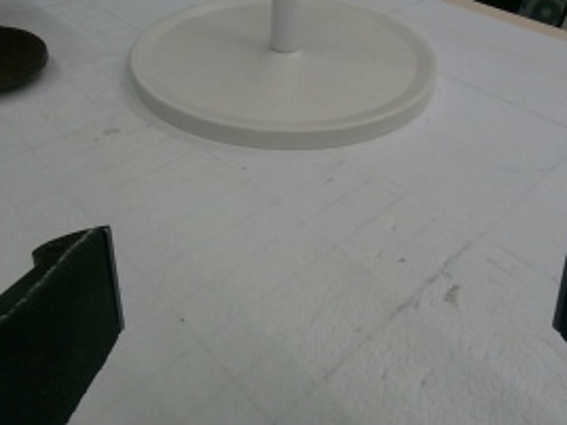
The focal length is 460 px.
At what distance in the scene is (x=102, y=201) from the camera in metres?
0.219

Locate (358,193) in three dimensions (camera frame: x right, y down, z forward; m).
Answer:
(0.037, -0.009, 0.228)

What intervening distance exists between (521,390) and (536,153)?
152mm

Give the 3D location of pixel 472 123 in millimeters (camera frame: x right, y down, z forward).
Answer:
(115, -54, 279)

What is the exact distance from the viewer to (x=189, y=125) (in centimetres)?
26.1

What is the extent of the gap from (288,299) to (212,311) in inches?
1.17

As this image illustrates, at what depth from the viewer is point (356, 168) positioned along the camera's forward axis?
243mm

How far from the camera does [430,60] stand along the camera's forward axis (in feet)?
1.039

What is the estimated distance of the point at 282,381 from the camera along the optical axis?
155mm

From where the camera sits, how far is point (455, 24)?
395 millimetres

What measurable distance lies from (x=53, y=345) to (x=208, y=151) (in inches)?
7.45

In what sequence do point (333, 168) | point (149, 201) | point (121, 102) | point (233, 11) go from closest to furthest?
point (149, 201) < point (333, 168) < point (121, 102) < point (233, 11)

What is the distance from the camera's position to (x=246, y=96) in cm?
27.5

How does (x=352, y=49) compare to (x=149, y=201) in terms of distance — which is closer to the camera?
(x=149, y=201)

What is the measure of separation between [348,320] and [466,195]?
0.329ft

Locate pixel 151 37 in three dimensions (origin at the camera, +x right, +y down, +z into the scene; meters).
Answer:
(-0.095, -0.126, 0.332)

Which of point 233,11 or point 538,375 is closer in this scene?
point 538,375

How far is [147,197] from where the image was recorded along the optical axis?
0.221 m

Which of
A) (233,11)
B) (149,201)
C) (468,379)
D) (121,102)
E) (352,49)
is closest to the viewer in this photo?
(468,379)

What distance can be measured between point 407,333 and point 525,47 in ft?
0.985

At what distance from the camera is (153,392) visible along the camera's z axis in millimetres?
151

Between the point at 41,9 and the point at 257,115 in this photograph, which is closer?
the point at 257,115

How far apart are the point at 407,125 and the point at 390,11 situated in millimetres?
190
